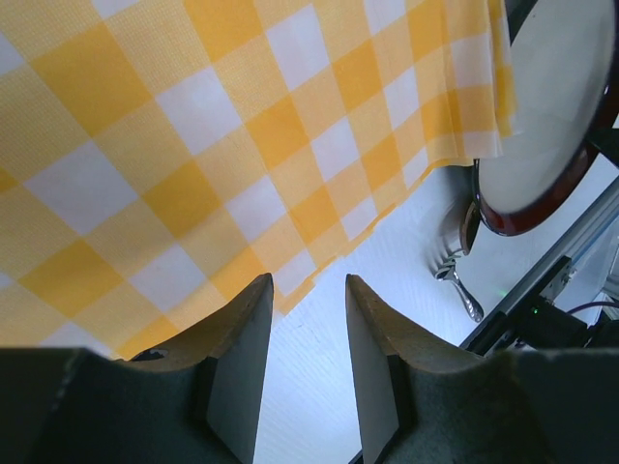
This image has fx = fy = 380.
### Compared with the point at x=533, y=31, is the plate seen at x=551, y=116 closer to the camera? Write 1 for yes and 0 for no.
0

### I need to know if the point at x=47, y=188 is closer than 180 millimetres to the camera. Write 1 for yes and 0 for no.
1

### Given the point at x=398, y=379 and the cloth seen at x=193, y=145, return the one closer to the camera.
The point at x=398, y=379

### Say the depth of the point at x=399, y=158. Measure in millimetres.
Approx. 221 millimetres

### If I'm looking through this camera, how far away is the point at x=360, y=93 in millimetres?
Approx. 183 millimetres

